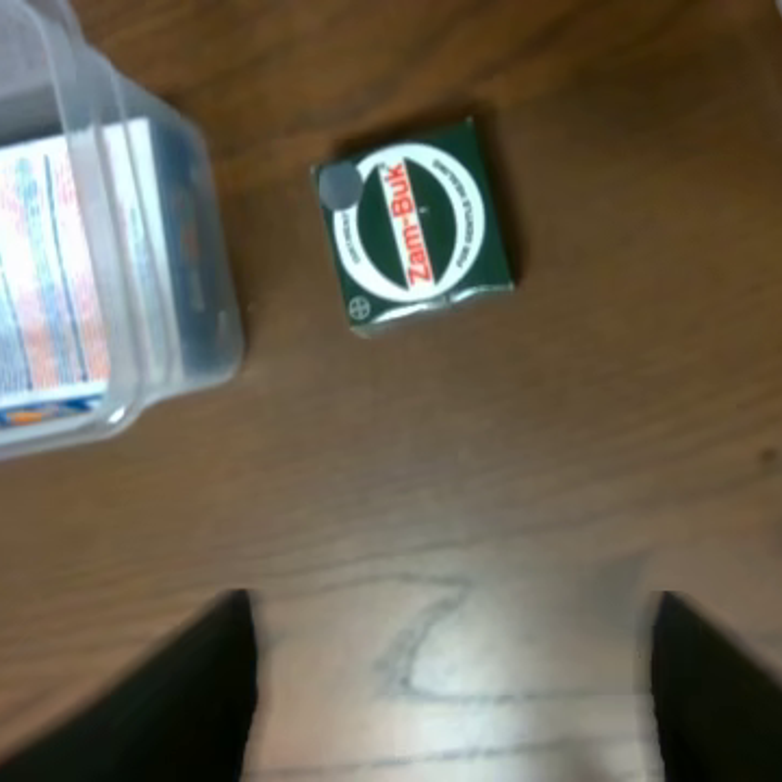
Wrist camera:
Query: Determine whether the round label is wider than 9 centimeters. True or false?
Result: false
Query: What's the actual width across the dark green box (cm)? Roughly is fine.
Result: around 6 centimeters
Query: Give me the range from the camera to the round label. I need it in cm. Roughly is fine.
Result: around 25 centimeters
